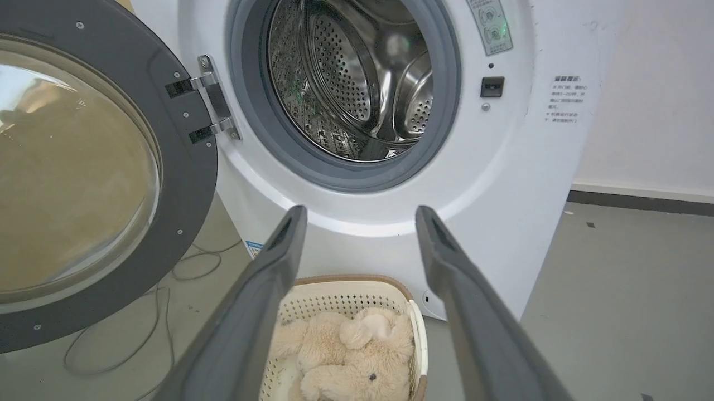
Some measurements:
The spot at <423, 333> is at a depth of 39.5 centimetres.
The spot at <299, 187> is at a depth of 50.3 centimetres.
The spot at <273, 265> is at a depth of 8.2 centimetres.
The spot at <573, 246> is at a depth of 68.5 centimetres.
